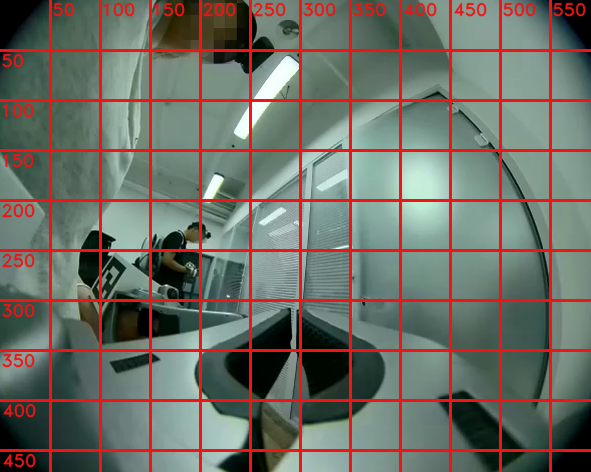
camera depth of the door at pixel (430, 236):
54 centimetres
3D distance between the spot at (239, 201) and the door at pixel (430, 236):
381 centimetres
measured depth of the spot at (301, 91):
169 centimetres
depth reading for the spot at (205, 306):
356 centimetres
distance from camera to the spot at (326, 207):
114 centimetres
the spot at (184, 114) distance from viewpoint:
192 centimetres
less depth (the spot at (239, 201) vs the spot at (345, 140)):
the spot at (345, 140)
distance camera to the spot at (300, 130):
202 centimetres
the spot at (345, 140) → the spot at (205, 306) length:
467 centimetres
